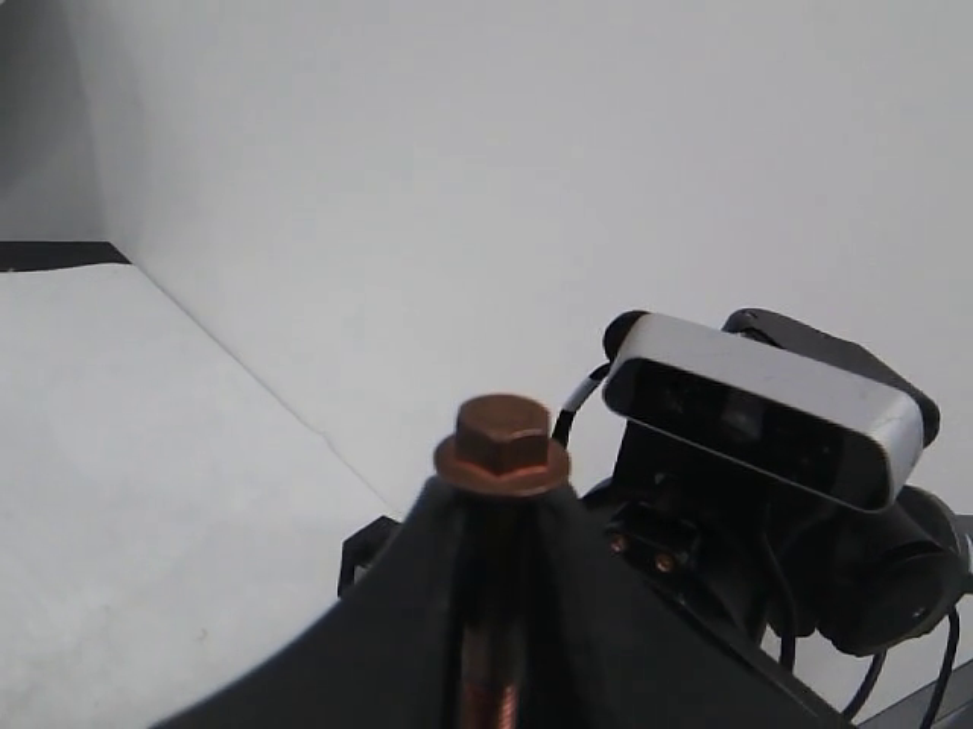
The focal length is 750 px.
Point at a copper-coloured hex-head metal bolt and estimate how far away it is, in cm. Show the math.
Pixel: (502, 451)
Endpoints: (440, 445), (560, 445)
Apparent size = 560 - 440 = 120 px
Actual size: about 1.7 cm
Distance from the camera = focal length * actual size / apparent size = 750 * 1.7 / 120 = 10.6 cm
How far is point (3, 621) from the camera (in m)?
0.402
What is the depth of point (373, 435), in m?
0.767
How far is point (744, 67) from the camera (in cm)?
59.1
